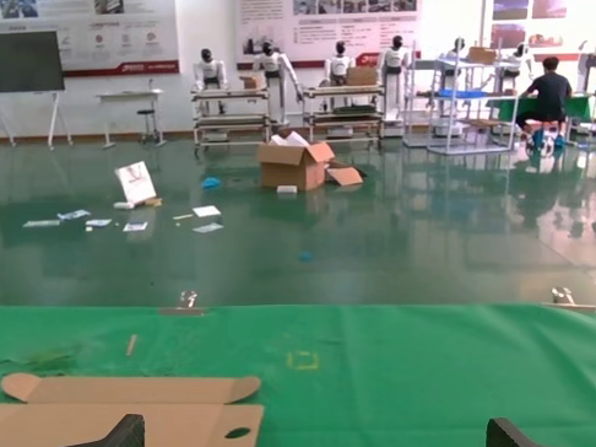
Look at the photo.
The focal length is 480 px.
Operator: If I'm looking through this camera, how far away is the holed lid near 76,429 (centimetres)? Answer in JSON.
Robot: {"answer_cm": 47}
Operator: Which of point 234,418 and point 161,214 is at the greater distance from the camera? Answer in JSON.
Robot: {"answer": "point 161,214"}
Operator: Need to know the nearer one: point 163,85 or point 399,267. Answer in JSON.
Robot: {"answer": "point 399,267"}
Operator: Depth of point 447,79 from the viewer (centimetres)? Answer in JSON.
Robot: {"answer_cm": 625}
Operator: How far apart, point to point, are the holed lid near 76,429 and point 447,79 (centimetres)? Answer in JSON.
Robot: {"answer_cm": 651}
